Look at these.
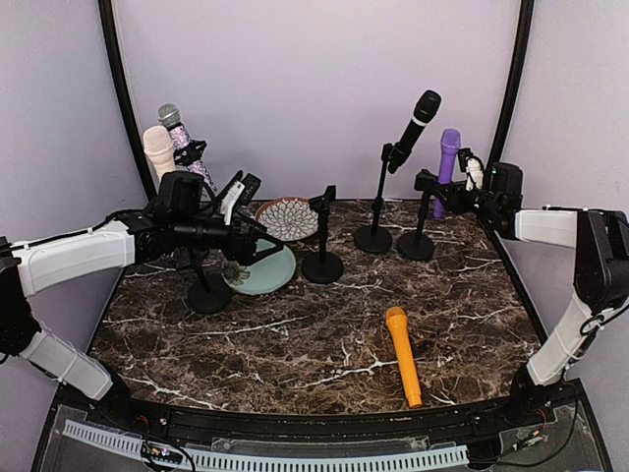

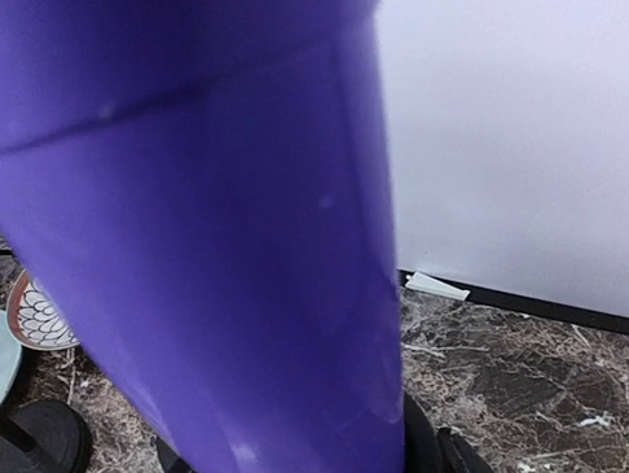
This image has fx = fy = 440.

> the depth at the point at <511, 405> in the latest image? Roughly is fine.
30 centimetres
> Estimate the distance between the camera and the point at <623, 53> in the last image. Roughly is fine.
22 centimetres
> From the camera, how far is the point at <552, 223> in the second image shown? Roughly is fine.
33 centimetres
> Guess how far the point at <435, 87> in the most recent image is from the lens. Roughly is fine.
31 centimetres
